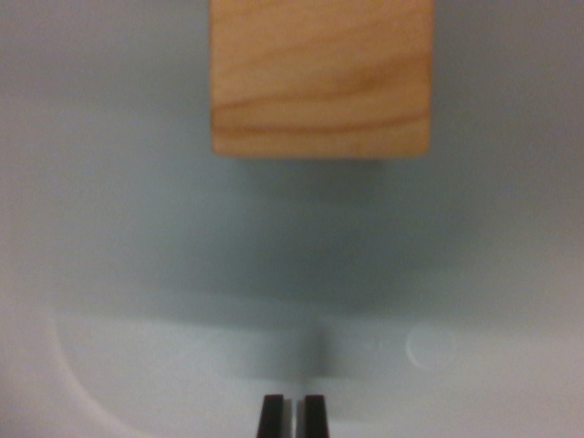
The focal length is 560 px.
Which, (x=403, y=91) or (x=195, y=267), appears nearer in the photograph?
(x=403, y=91)

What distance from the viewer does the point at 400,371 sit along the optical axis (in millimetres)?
159

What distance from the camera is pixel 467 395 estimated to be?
0.526 ft

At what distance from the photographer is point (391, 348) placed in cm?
15.8

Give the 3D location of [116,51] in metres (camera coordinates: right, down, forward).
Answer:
(-0.047, -0.045, 0.146)

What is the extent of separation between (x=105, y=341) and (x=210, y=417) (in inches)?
1.44

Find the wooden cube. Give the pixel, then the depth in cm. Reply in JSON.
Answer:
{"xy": [318, 77], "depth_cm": 10.8}

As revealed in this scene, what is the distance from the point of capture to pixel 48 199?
150mm

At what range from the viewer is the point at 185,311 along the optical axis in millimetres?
155

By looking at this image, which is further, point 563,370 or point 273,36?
point 563,370

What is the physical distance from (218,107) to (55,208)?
0.221ft

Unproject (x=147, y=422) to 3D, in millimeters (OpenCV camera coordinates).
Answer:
(-42, 56, 159)

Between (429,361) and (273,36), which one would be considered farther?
(429,361)

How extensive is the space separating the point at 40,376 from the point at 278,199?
0.083 metres

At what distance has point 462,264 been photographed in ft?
0.509

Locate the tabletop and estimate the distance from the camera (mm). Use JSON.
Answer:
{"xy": [136, 237], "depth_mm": 152}

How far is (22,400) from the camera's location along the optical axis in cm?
15.8

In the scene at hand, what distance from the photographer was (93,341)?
0.511 feet
